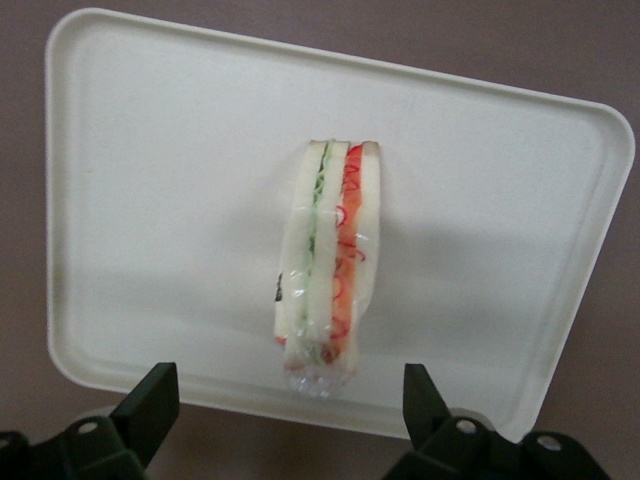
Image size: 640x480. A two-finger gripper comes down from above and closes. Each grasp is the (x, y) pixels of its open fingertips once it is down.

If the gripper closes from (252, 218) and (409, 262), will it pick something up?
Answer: Yes

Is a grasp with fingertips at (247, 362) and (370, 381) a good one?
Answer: No

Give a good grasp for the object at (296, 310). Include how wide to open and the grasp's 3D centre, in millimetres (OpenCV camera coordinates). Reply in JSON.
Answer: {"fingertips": [[261, 248], [395, 269]], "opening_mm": 73, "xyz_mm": [3, 7, 210]}

